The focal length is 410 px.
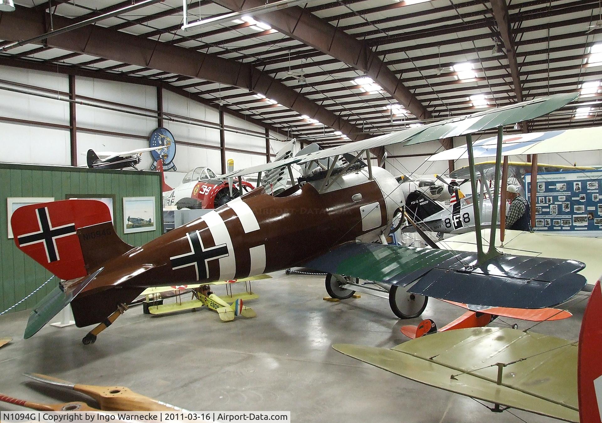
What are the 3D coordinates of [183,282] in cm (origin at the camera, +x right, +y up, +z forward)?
(-136, -82, 470)

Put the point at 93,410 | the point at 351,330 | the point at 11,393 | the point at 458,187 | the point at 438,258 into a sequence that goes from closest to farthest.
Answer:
the point at 93,410, the point at 11,393, the point at 438,258, the point at 351,330, the point at 458,187

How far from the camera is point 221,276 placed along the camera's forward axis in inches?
193

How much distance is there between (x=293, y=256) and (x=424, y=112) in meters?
16.2

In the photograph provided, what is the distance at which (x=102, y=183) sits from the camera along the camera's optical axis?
7.71m

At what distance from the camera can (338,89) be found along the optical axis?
17.7 meters

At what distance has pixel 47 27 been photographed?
33.5 feet

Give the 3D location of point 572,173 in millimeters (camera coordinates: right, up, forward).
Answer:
(5764, 806, 8641)

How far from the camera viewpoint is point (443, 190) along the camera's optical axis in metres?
10.4

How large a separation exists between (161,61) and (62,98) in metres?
3.97

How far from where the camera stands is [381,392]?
3.44 m

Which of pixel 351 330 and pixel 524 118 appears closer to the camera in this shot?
pixel 524 118

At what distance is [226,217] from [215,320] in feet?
5.52

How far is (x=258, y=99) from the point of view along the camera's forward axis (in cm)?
1977

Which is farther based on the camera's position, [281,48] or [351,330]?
[281,48]

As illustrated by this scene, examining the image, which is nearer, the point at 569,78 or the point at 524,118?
the point at 524,118

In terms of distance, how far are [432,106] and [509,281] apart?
17.8m

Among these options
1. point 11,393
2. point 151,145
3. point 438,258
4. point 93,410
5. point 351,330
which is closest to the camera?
point 93,410

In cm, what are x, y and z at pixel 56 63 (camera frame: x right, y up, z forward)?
(-860, 520, 1434)

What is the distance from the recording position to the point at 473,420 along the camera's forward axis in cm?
294

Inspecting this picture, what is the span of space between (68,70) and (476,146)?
14465 mm

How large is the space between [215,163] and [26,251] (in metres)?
17.6

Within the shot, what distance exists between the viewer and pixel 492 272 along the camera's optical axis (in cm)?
373
